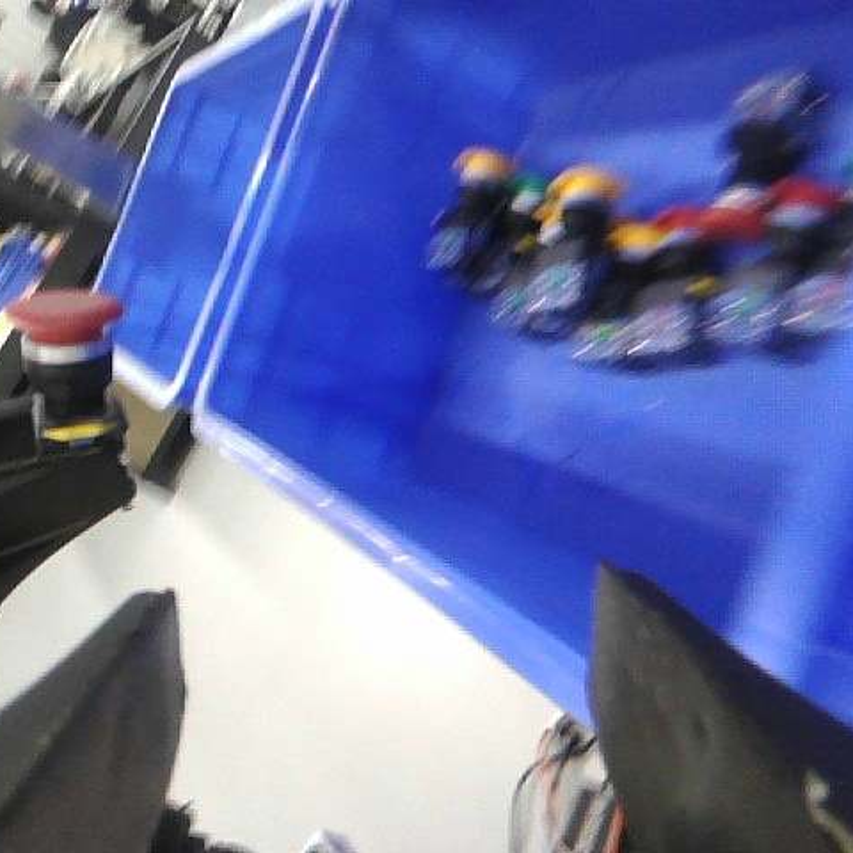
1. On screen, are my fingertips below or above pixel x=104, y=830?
In the photo, the fingertips are above pixel x=104, y=830.
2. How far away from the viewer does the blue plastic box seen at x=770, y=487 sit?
About 37.2 centimeters from the camera.
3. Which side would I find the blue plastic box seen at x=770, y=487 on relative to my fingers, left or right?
Right for the blue plastic box seen at x=770, y=487.
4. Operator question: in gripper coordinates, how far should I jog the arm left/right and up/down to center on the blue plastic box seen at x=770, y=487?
The gripper should go 16.8 centimeters right and 9.1 centimeters down.
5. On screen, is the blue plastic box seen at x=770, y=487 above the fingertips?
Yes.
